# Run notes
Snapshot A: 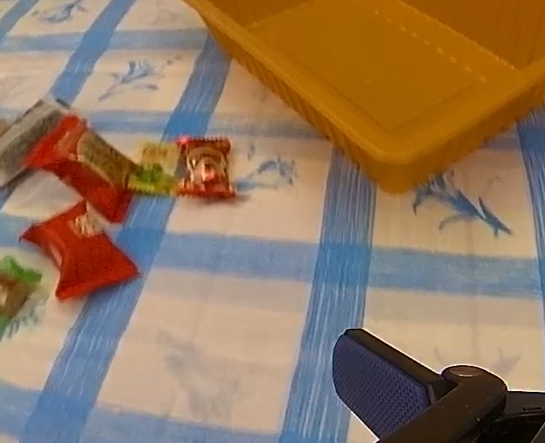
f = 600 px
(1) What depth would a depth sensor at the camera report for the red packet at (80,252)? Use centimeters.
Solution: 31.0cm.
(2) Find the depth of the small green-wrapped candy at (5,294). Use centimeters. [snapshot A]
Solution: The camera is 30.3cm from the small green-wrapped candy at (5,294).
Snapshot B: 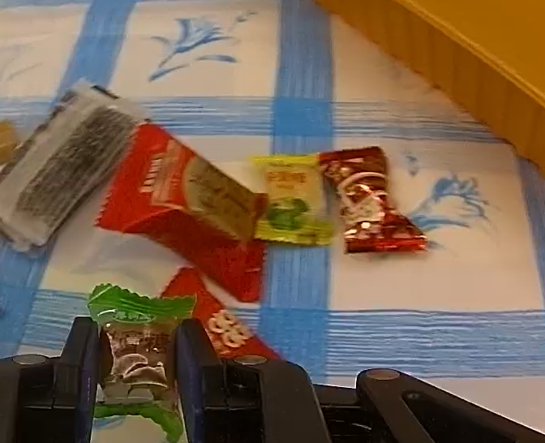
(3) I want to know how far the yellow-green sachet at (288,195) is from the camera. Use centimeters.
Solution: I'd estimate 24.0cm.
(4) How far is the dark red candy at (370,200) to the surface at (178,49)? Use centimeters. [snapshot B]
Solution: They're about 14.4cm apart.
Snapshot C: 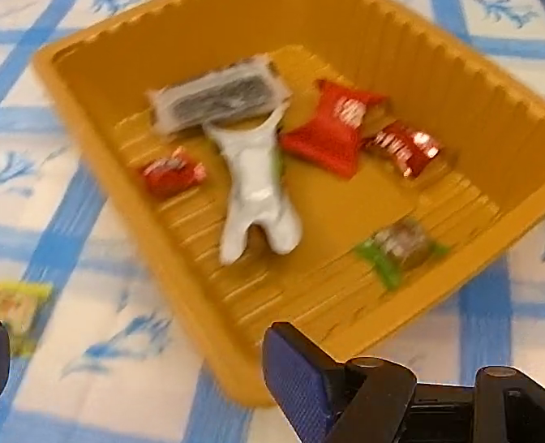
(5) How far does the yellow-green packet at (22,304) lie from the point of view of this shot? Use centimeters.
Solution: 29.8cm from the camera.
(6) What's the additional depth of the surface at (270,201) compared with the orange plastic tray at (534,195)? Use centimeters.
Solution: About 5.4cm.
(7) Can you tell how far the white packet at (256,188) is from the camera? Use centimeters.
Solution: 31.9cm from the camera.
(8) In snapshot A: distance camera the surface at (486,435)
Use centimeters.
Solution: 8.5cm from the camera.
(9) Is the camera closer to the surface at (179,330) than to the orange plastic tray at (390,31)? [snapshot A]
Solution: yes
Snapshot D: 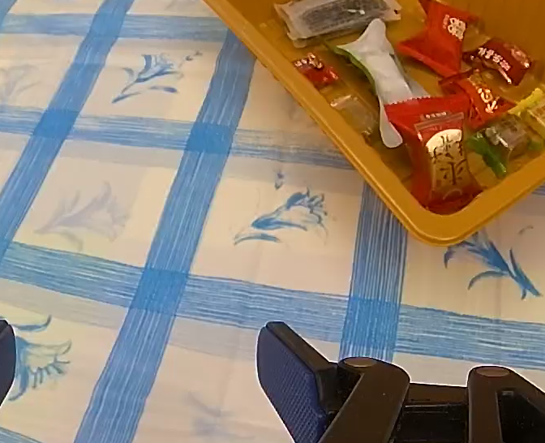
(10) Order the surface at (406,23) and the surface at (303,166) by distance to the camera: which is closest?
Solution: The surface at (303,166) is in front.
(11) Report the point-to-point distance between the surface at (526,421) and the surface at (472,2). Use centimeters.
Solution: Looks like 40.7cm.
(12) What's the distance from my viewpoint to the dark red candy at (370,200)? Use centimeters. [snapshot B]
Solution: 23.6cm, roughly.
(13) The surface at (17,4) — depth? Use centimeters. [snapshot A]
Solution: 57.5cm from the camera.
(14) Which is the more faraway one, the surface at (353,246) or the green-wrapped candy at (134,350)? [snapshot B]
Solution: My answer is the surface at (353,246).
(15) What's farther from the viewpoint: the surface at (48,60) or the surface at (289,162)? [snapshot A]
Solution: The surface at (48,60) is further.
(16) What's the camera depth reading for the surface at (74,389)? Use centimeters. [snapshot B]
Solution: Looks like 9.0cm.
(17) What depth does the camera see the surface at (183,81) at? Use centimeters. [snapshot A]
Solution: The surface at (183,81) sits about 44.4cm away.
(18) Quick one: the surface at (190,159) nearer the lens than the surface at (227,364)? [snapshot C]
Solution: no
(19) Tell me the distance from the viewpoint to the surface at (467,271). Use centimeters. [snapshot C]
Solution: Roughly 23.5cm from the viewpoint.
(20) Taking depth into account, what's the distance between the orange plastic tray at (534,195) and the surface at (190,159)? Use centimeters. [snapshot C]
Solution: 20.3cm
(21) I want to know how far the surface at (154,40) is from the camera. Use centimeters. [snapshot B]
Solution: I'd estimate 32.0cm.
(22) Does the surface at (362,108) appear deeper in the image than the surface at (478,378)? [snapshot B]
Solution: yes
